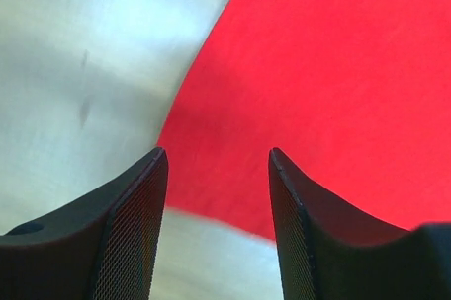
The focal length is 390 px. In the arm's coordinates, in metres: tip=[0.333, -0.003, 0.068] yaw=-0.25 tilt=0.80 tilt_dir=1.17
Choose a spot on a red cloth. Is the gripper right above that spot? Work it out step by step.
Red cloth: pixel (375, 49)
Going straight down, the gripper lands at: (204, 136)
Error right in the picture ≈ 0.091 m
Error up in the picture ≈ 0.046 m
Picture right, in the arm's axes = (cos(yaw), sin(yaw)) = (cos(-0.25), sin(-0.25)) = (0.969, -0.247)
Picture up, in the arm's axes = (-sin(yaw), cos(yaw)) = (0.247, 0.969)
Move = error right · picture right + error up · picture up = 0.091 · (0.969, -0.247) + 0.046 · (0.247, 0.969) = (0.100, 0.022) m
New position = tip + move = (0.333, -0.003) + (0.100, 0.022) = (0.433, 0.019) m
Length of the move = √(0.100² + 0.022²) = 0.102 m
Lined up (within 0.02 m)? 0.102 ≥ 0.02, so no
